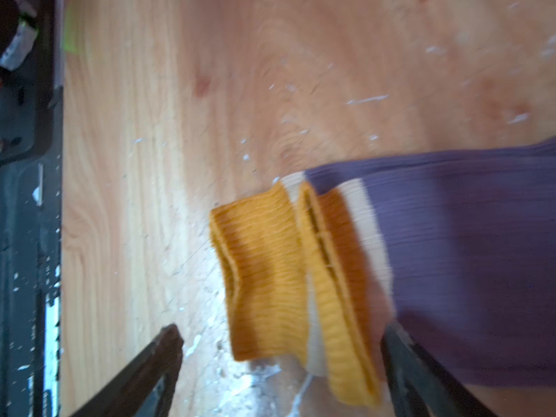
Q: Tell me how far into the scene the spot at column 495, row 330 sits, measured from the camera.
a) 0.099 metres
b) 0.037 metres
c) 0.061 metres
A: a)
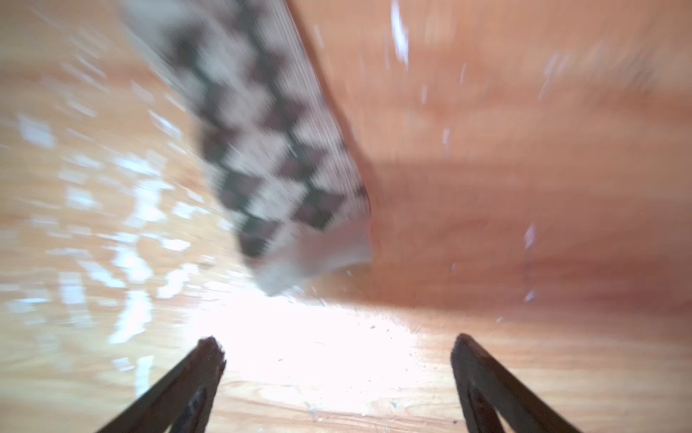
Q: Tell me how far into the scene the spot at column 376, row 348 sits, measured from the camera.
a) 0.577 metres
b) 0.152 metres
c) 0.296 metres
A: b)
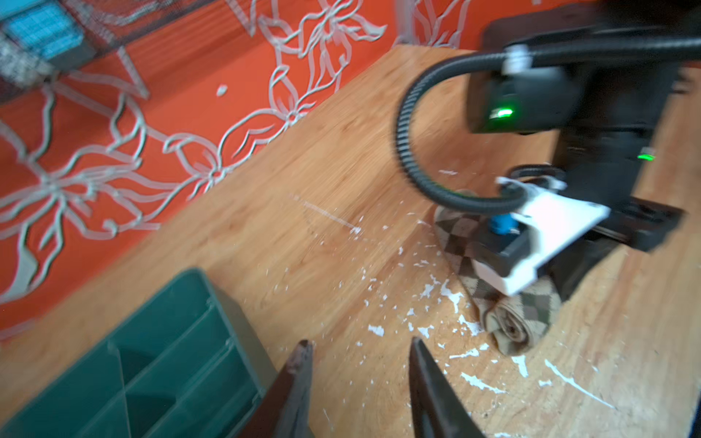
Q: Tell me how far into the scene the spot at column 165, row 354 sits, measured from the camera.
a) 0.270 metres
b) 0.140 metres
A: a)
